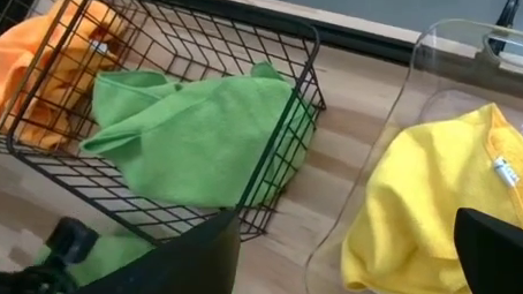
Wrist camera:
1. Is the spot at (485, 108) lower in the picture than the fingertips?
No.
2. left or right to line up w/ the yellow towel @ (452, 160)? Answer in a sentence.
Measured against the claw, the yellow towel @ (452, 160) lies right.
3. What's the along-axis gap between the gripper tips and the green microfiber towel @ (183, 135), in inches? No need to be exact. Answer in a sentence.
The along-axis distance from the fingertips to the green microfiber towel @ (183, 135) works out to 11in.
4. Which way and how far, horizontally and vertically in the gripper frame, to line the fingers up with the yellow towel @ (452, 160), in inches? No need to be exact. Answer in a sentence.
To center the yellow towel @ (452, 160) on the tool axis, the gripper moves 4in to the right and 2in down.
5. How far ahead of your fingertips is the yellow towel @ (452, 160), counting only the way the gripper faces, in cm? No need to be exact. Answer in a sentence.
Depth-wise, along the approach, the yellow towel @ (452, 160) lies in front of the fingers by 18cm.
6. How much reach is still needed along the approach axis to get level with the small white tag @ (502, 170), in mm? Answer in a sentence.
The forward offset of the small white tag @ (502, 170) from the gripper's fingertips along the approach axis is 145mm.
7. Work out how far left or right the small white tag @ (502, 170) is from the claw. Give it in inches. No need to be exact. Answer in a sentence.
To be in line with the small white tag @ (502, 170), the fingertips should slide 5in to the right.
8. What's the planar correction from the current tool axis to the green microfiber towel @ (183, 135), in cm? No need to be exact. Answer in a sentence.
To center the green microfiber towel @ (183, 135) on the tool axis, the gripper moves 15cm to the left and 6cm down.
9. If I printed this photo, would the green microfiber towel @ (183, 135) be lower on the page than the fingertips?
No.
